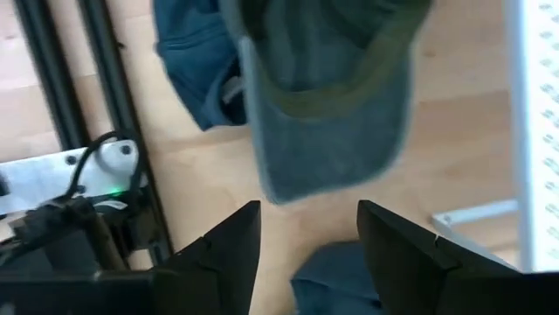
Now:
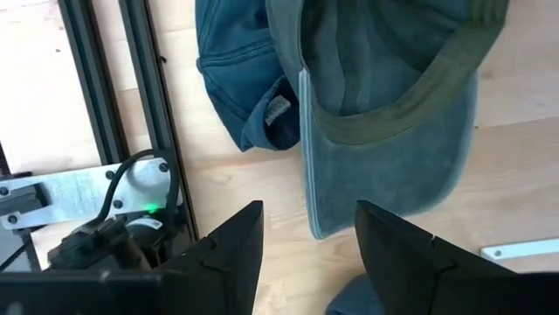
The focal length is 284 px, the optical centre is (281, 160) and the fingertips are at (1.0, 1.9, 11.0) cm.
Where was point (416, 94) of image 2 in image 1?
[361, 70]
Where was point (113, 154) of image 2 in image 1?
[74, 139]
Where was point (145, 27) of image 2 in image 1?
[102, 14]
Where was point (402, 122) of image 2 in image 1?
[349, 95]
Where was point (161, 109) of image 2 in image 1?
[121, 94]
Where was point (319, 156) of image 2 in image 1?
[272, 129]
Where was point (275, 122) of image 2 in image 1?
[233, 100]
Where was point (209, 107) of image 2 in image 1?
[169, 90]
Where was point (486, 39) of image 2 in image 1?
[418, 18]
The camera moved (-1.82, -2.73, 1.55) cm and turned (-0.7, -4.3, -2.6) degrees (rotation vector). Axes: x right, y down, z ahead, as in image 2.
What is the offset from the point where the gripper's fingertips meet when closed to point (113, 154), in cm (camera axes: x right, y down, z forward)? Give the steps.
Match in image 1: (74, 139)
Lens distortion: small
Without the rotation = (74, 139) rotated by (0.7, 4.3, 2.6) degrees = (106, 128)
Shift in y = 128 - 154 = -26 px
Pixels from centre = 128 - 160 = -32 px
Depth = (focal length × move down - pixels from centre × move ahead) / shift = (284 × (-2.73) - (-32) × 1.55) / (-26) = (-775.32 - (-49.6)) / (-26) = -725.72 / (-26) = 27.9 cm
Right of the camera ≈ -16.7 cm
Down from the camera ≈ -0.6 cm
From the fingertips = (right, down, depth) - fingertips = (-16.7, -0.6, 27.9) - (1.0, 1.9, 11.0) = (-17.7, -2.5, 16.9) cm
Would the fingertips close on that exact spot? no
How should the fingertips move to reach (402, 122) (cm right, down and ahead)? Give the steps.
Match in image 1: (349, 95)
Lens distortion: small
Without the rotation = (349, 95) rotated by (0.7, 4.3, 2.6) degrees = (375, 94)
Shift in y = 94 - 122 = -28 px
Pixels from centre = 94 - 160 = -66 px
Depth = (focal length × move down - pixels from centre × move ahead) / shift = (284 × (-2.73) - (-66) × 1.55) / (-28) = (-775.32 - (-102.3)) / (-28) = -673.02 / (-28) = 24.0 cm
Right of the camera = (x - centre x) × depth / focal length = (402 - 281) × 24.0 / 284 = 10.2 cm
Down from the camera = (y - centre y) × depth / focal length = (122 - 160) × 24.0 / 284 = -3.2 cm
From the fingertips = (right, down, depth) - fingertips = (10.2, -3.2, 24.0) - (1.0, 1.9, 11.0) = (9.2, -5.1, 13.0) cm
Would the fingertips close on that exact spot? no
